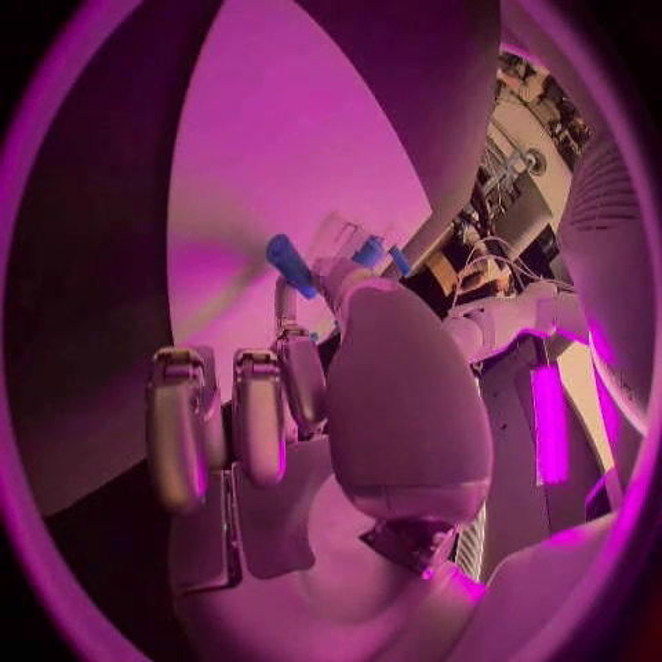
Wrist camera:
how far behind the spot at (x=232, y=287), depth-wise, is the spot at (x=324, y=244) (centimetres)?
2.8 centimeters
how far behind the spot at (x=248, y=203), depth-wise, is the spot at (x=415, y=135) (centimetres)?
3.0 centimeters
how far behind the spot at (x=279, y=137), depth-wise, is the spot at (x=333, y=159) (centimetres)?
2.8 centimeters
